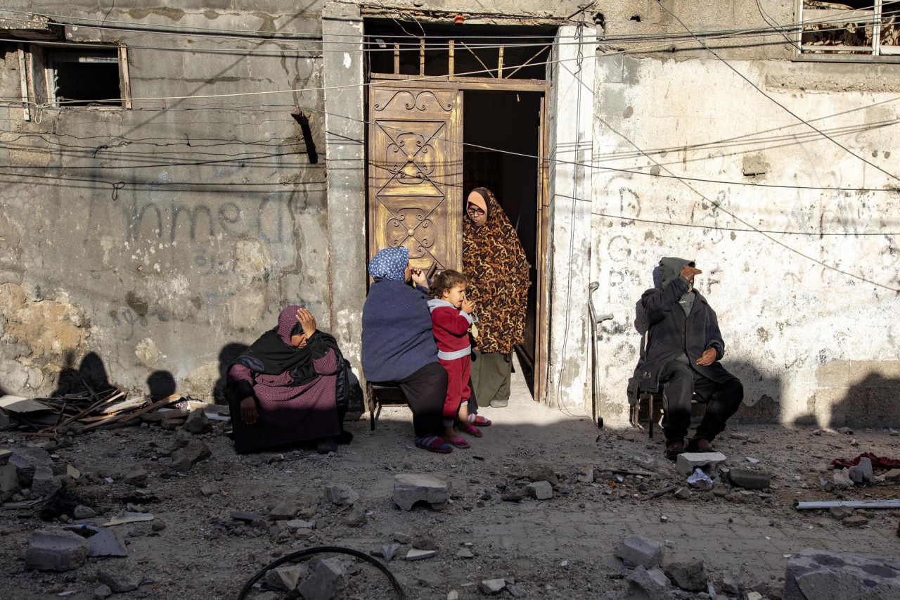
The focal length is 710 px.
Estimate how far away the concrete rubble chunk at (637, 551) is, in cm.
352.9
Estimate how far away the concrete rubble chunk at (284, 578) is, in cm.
323.5
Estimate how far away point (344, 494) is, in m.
4.191
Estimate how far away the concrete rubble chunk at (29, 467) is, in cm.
443.8
